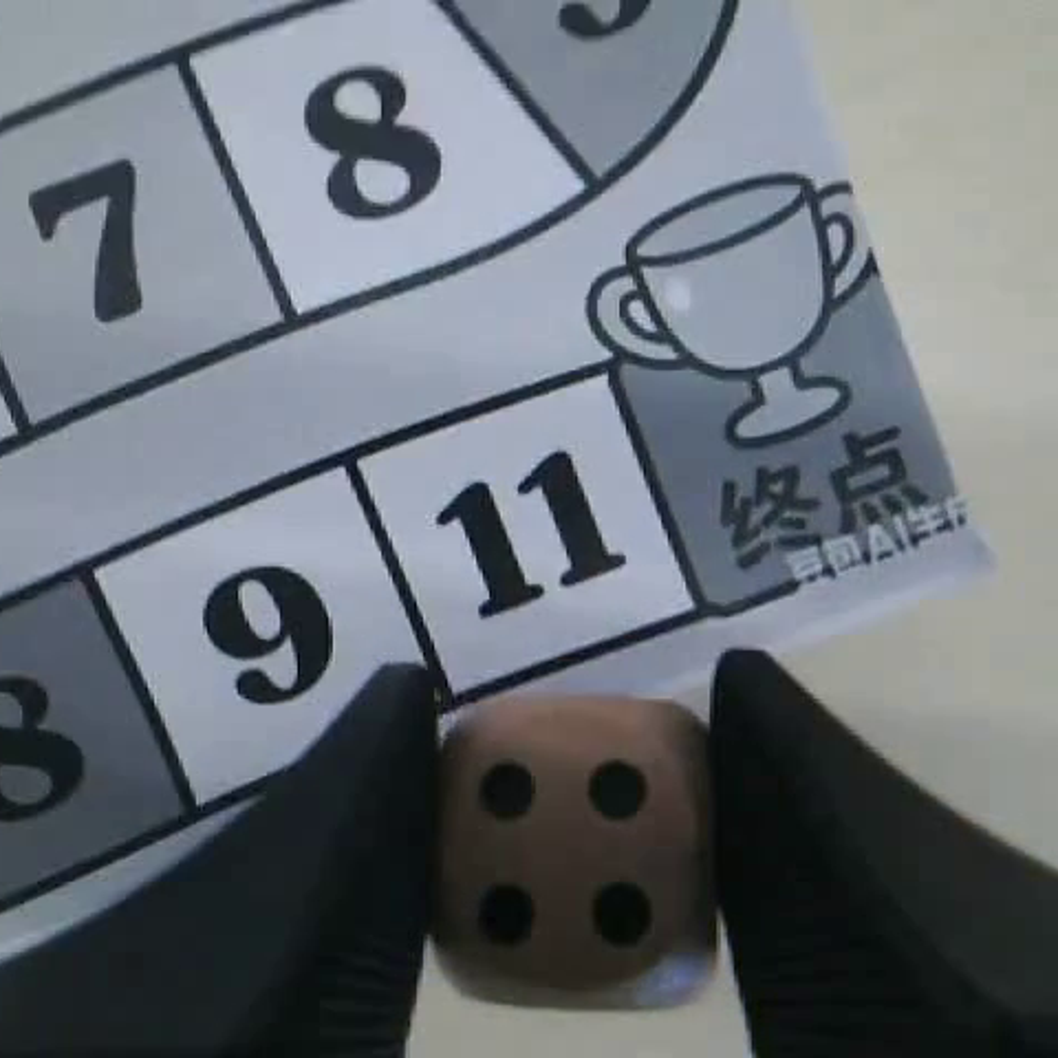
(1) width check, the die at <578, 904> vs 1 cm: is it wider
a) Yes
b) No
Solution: a)
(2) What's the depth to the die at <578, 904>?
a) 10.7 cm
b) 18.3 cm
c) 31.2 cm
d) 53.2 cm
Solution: a)
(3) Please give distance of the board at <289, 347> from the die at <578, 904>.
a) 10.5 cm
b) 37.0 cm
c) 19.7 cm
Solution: a)
